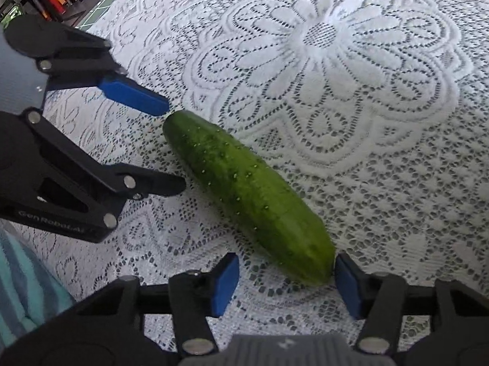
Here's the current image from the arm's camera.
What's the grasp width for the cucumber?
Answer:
approx. 3 cm
